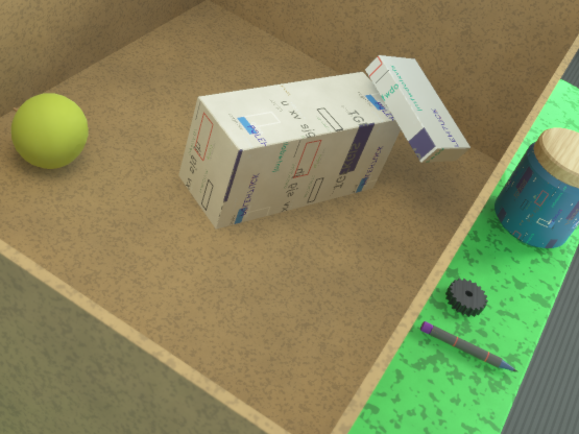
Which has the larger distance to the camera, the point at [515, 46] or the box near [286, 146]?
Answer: point at [515, 46]
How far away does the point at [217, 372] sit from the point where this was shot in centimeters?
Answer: 57.6
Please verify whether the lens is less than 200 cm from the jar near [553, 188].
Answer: Yes
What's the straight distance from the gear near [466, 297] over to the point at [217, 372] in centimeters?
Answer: 24.0
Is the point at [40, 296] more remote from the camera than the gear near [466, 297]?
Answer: No
